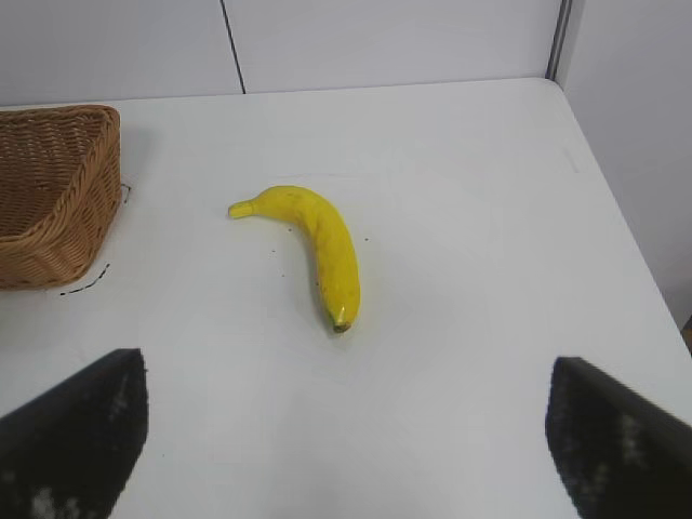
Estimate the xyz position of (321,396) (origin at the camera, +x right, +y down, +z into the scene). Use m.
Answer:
(-0.020, 0.107, 0.401)

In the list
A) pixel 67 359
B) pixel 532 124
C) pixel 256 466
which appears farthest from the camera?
pixel 532 124

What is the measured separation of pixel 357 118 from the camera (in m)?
0.66

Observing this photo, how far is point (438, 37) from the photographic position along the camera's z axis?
0.67m

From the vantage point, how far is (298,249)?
1.674ft

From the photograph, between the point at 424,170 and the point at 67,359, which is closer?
the point at 67,359

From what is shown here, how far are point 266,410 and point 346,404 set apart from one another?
5.7cm

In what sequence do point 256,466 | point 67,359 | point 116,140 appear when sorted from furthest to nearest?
point 116,140, point 67,359, point 256,466

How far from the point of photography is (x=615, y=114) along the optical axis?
27.85 inches

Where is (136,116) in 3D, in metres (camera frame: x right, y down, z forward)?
(-0.266, -0.164, 0.697)

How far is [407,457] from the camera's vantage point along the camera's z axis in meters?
0.36

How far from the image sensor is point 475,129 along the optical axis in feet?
2.07

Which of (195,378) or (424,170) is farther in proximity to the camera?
(424,170)

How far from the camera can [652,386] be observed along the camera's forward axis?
0.39 m

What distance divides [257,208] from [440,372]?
23.7 cm

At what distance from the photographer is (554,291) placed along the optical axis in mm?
456

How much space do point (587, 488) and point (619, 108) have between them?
70.0 centimetres

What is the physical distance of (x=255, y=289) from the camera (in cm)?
47.9

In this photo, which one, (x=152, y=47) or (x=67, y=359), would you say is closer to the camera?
(x=67, y=359)

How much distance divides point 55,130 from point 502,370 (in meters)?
0.47

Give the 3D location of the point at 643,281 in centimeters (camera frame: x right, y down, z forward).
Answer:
(24.1, 2.8, 45.8)

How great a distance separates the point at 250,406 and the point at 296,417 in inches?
1.41

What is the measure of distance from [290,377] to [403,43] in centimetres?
44.3
